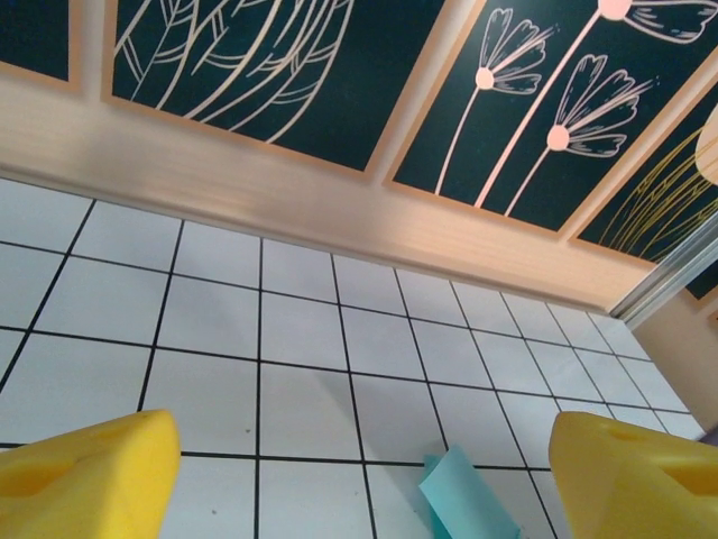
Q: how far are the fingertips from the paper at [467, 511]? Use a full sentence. The Euclidean distance from the gripper fingertips to the paper at [467, 511] is 37.7cm.
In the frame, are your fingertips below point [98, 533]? No.
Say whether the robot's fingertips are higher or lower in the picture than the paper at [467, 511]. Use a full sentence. The robot's fingertips are higher in the picture.
